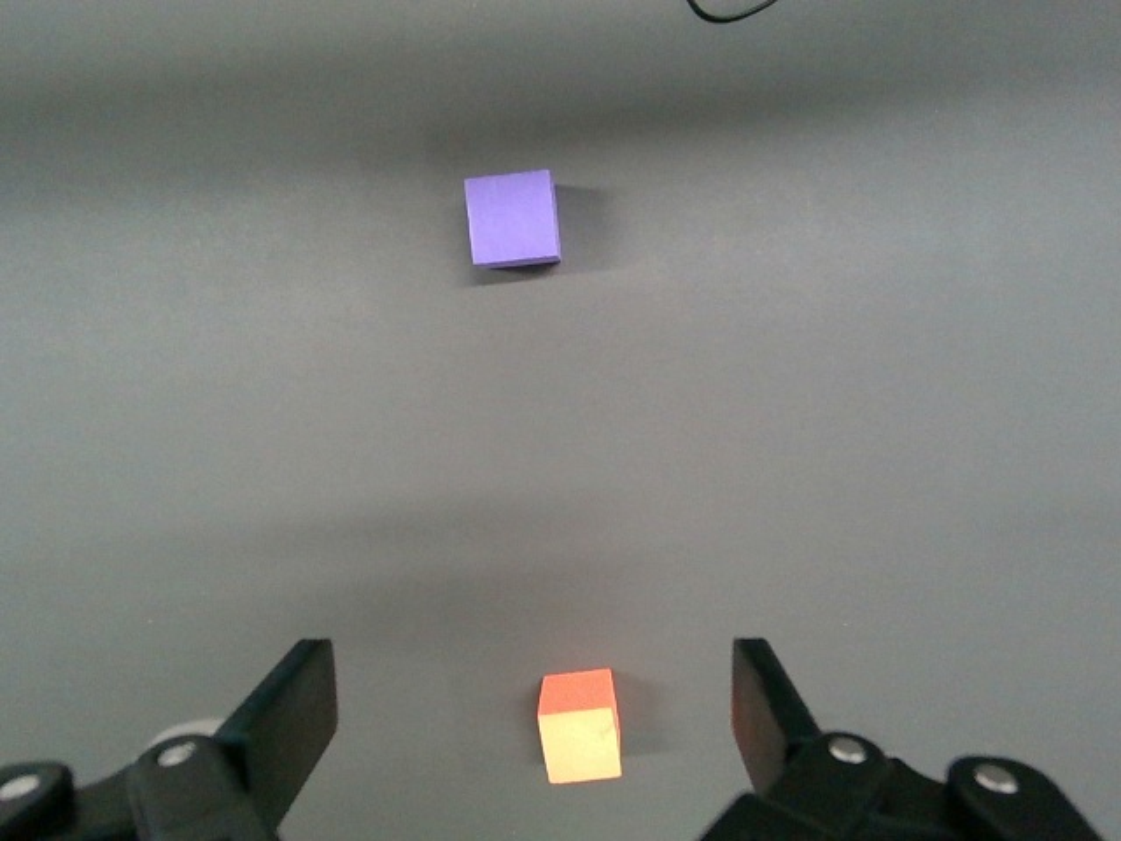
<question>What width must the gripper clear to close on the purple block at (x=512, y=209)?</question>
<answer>62 millimeters.</answer>
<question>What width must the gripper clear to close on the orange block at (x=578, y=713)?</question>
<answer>62 millimeters.</answer>
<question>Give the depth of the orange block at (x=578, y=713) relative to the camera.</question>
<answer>541 millimeters.</answer>
